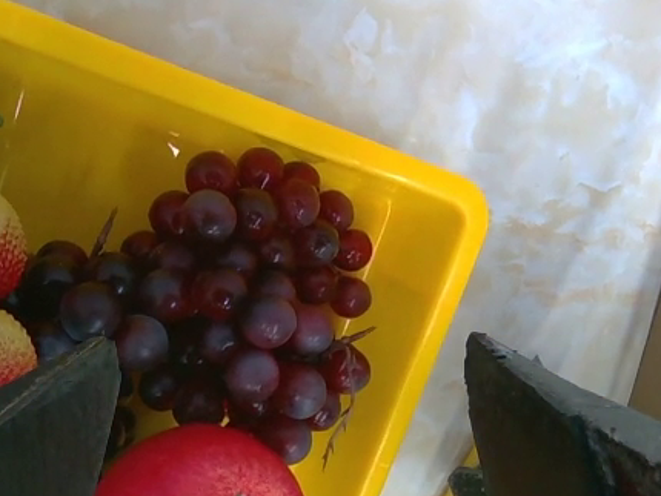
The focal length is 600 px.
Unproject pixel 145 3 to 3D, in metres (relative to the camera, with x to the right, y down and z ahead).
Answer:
(-0.077, -0.102, 0.248)

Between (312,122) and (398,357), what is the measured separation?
10.5cm

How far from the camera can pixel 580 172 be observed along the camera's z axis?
0.330m

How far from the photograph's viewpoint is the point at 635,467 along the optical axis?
0.076 m

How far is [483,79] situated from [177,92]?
0.542 ft

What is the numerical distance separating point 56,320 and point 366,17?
0.187 m

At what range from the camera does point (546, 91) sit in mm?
314

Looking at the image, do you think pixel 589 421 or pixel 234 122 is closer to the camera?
pixel 589 421

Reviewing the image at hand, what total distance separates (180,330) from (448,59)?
18.0cm

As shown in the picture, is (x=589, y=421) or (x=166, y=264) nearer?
(x=589, y=421)

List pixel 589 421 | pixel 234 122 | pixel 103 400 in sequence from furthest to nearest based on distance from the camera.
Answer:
pixel 234 122, pixel 103 400, pixel 589 421

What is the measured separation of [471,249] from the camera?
24.5cm

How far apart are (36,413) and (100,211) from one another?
170 mm

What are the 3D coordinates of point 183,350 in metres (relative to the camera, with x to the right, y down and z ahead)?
(-0.058, 0.040, 0.230)

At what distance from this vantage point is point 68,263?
0.211 m

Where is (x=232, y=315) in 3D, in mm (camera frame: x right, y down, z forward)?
(-36, 25, 218)

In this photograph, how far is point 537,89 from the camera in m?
0.312

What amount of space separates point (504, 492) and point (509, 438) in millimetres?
12

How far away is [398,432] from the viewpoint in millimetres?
253

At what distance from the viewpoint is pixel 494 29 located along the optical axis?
29.9 cm

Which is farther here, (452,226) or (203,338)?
(452,226)

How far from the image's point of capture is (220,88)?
20.3cm

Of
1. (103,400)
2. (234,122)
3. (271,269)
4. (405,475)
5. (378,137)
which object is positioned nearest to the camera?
(103,400)
